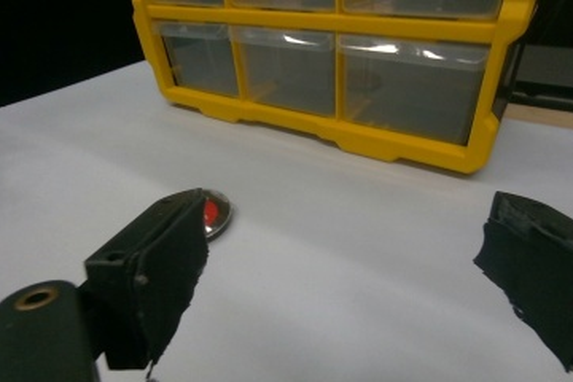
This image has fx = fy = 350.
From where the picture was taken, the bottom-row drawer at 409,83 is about 0.28 m away.
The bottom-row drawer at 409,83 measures 0.08 m across.
